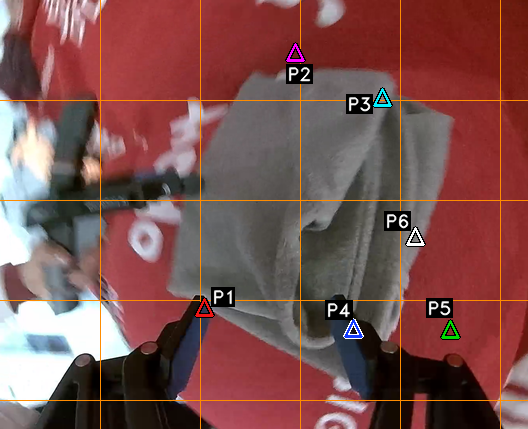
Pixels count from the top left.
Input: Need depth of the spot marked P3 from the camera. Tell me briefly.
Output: Approximately 6.6 in.
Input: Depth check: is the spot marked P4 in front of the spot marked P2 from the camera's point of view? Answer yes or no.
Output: yes
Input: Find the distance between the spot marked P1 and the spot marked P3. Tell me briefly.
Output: About 7.9 in apart.
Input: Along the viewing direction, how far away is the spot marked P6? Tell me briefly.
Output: I'd say 6.5 in.
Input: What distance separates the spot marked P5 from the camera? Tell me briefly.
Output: The camera is 5.4 in from the spot marked P5.
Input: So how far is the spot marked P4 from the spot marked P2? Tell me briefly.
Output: Approximately 13.0 in.
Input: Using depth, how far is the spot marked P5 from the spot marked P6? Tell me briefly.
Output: Somewhere around 3.4 in.
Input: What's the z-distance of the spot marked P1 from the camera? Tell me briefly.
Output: About 4.5 in.
